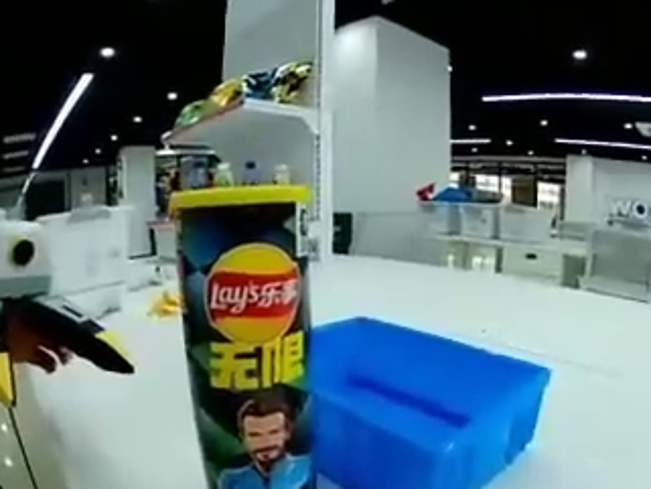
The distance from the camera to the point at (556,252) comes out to 2.27 m.
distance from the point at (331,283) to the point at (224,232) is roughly 0.92 m
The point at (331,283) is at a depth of 1.09 m.
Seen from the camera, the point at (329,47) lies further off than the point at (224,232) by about 1.26 m.
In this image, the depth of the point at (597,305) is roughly 0.84 m.
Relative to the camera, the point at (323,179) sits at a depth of 1.47 m.
